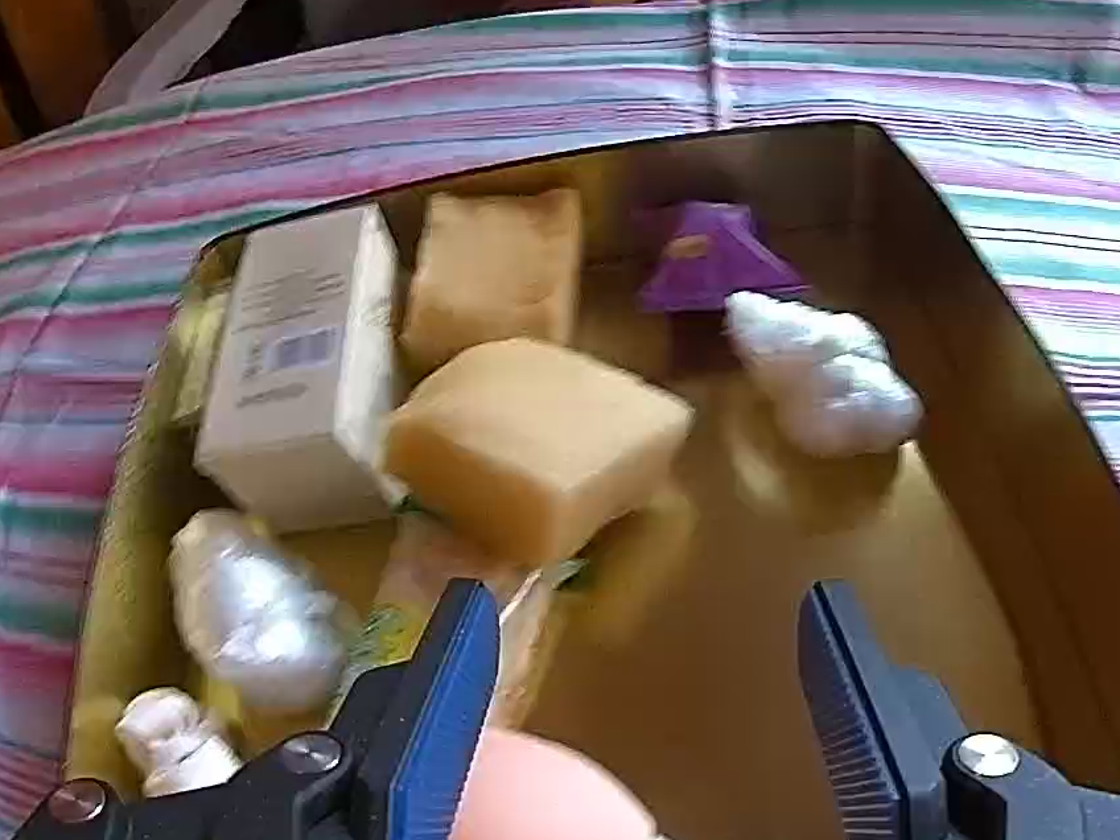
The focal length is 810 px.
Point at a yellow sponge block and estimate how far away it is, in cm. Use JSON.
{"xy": [528, 440], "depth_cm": 20.5}
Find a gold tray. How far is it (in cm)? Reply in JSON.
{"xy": [991, 547], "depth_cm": 23.0}
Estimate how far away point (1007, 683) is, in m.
0.202
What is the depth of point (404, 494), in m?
0.245
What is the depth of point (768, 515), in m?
0.246
